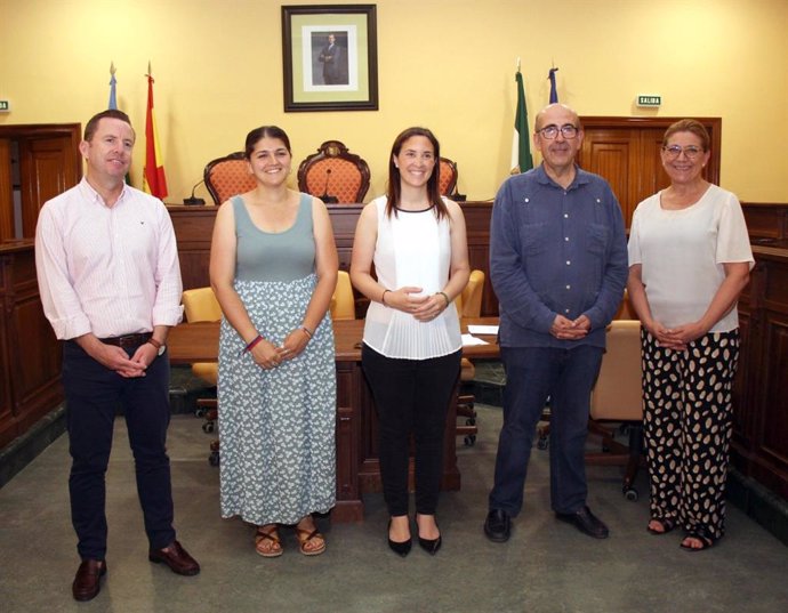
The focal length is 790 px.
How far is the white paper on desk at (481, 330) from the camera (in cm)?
364.3
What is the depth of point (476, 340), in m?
3.368
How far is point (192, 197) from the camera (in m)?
6.816
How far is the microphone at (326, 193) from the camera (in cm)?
673.0
